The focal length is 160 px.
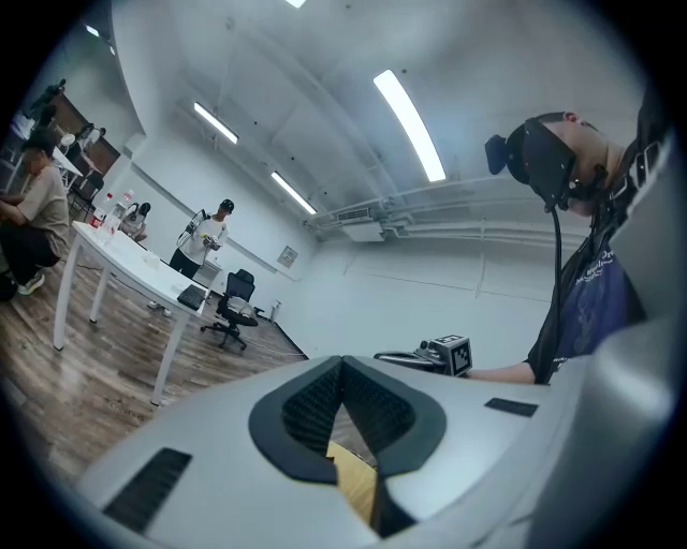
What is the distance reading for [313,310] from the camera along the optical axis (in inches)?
161.67

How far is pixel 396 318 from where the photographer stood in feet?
8.755

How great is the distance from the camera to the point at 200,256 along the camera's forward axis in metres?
1.767

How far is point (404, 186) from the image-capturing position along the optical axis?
2877 millimetres

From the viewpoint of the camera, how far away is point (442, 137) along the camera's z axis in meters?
1.840

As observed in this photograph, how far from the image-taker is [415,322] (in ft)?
7.981

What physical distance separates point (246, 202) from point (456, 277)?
214.75 inches

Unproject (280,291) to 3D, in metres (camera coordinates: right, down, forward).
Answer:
(-2.187, 0.671, 5.128)

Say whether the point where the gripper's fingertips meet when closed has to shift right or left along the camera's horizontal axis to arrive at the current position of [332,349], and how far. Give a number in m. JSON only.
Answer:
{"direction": "left", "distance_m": 0.304}

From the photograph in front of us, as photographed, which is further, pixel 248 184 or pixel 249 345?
pixel 248 184

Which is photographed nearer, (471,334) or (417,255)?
(471,334)

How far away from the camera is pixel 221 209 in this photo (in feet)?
5.981

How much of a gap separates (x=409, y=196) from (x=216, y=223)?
3.420 m

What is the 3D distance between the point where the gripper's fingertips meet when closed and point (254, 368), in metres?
2.573

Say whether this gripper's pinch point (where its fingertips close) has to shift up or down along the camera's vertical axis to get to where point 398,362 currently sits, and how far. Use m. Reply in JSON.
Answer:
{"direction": "down", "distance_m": 0.122}

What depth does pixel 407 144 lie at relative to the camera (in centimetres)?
214.9

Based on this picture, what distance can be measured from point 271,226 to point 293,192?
1.773 metres

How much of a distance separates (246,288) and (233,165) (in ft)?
12.451

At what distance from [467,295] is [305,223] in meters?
4.709

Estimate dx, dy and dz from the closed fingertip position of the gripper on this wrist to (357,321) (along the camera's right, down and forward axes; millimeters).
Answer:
(220, 947, 3017)

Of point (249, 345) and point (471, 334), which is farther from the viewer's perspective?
point (249, 345)

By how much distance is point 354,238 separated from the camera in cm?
410.5

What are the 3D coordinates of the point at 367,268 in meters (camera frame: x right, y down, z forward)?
(0.490, -0.056, 3.722)

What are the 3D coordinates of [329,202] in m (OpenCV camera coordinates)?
(-0.485, -1.913, 4.259)

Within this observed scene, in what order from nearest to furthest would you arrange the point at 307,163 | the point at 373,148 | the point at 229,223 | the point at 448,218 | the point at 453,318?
the point at 453,318 < the point at 373,148 < the point at 448,218 < the point at 307,163 < the point at 229,223

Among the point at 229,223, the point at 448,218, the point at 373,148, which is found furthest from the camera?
the point at 229,223

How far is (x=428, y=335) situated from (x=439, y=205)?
219.0 cm
